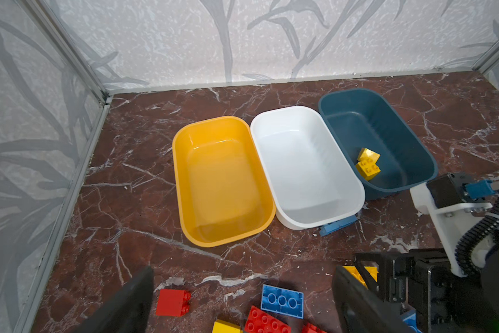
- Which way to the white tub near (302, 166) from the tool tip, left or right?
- Right for the white tub near (302, 166).
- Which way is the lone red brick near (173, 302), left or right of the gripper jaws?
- Left.
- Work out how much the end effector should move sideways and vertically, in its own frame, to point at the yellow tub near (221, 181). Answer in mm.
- Move the gripper 41 mm to the left and 125 mm down.
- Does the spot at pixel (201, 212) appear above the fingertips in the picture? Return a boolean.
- True.
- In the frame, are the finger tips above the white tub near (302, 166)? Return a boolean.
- False.
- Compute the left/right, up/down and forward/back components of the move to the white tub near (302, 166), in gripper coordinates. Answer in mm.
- Using the gripper's own axes, the move from the fingertips to the white tub near (302, 166) is 140 mm to the right, 106 mm down and 328 mm forward.
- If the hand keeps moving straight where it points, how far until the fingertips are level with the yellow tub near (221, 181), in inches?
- 11.9 in forward.
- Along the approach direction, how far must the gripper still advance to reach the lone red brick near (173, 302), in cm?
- 11.8 cm or so.
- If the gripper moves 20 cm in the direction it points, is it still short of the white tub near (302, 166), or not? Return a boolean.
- True
